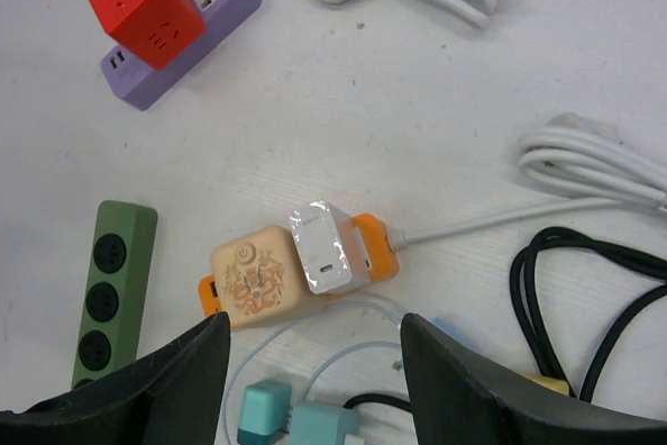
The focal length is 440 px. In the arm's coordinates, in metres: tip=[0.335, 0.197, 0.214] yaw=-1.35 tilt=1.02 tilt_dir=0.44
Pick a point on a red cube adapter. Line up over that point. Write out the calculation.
Red cube adapter: at (156, 26)
Spot straight below the gripper: (405, 318)
Gap right in the image ≈ -0.177 m
Gap up in the image ≈ 0.228 m
Image right, in the arm's axes = (cos(yaw), sin(yaw)) = (cos(-1.35), sin(-1.35)) = (0.219, -0.976)
Image up, in the arm's axes = (-sin(yaw), cos(yaw)) = (0.976, 0.219)
Move = gap right · image right + gap up · image up = -0.177 · (0.219, -0.976) + 0.228 · (0.976, 0.219) = (0.184, 0.223) m
New position = tip + move = (0.335, 0.197) + (0.184, 0.223) = (0.519, 0.420) m
Distance to move = √(0.184² + 0.223²) = 0.289 m
Lined up to begin with (within 0.02 m)? 0.289 ≥ 0.02, so no
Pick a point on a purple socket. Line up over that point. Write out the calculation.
Purple socket: at (136, 83)
Spot straight below the gripper: (405, 318)
Gap right in the image ≈ -0.230 m
Gap up in the image ≈ 0.209 m
Image right, in the arm's axes = (cos(yaw), sin(yaw)) = (cos(-1.35), sin(-1.35)) = (0.219, -0.976)
Image up, in the arm's axes = (-sin(yaw), cos(yaw)) = (0.976, 0.219)
Move = gap right · image right + gap up · image up = -0.230 · (0.219, -0.976) + 0.209 · (0.976, 0.219) = (0.154, 0.270) m
New position = tip + move = (0.335, 0.197) + (0.154, 0.270) = (0.489, 0.467) m
Distance to move = √(0.154² + 0.270²) = 0.311 m
Lined up to begin with (within 0.02 m)? 0.311 ≥ 0.02, so no
